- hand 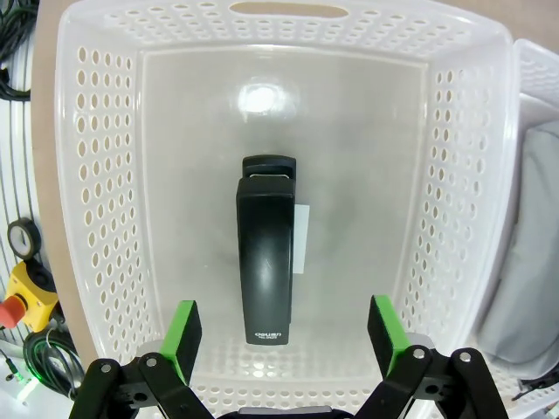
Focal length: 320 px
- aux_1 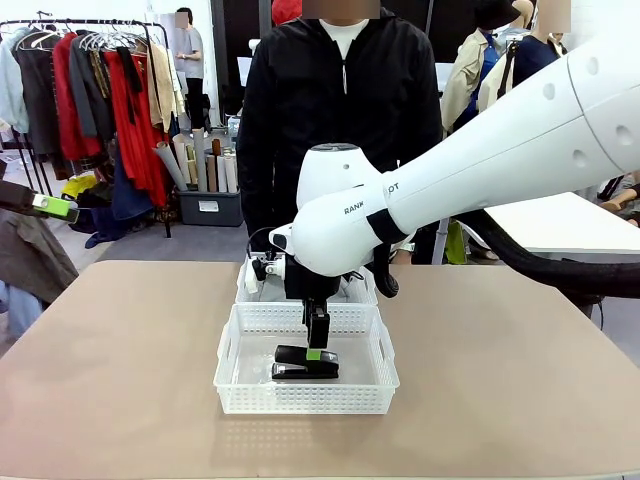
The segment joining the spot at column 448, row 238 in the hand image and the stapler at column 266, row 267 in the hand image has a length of 4.2 in.
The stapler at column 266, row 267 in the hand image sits 6.6 in from the camera.
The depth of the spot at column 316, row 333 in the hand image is 9.3 in.
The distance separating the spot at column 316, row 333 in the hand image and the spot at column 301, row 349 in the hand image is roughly 0.8 in.
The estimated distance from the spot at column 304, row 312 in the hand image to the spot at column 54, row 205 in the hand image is 8.4 in.
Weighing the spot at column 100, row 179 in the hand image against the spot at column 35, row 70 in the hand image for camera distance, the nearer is the spot at column 100, row 179 in the hand image.
